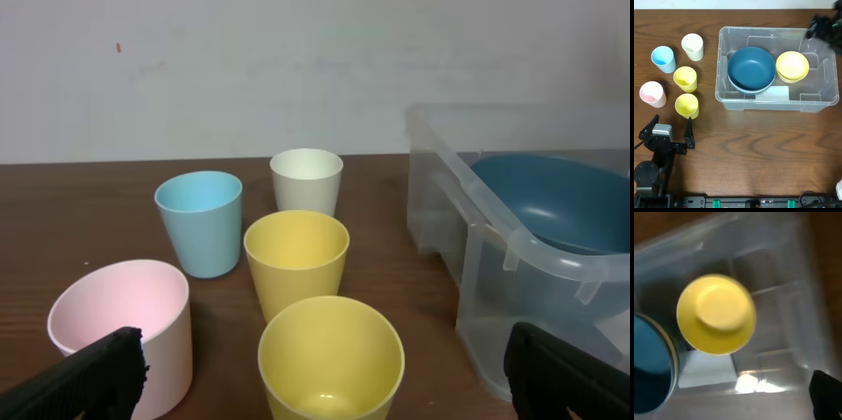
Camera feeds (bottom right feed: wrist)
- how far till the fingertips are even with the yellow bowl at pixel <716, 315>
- 8.8 inches
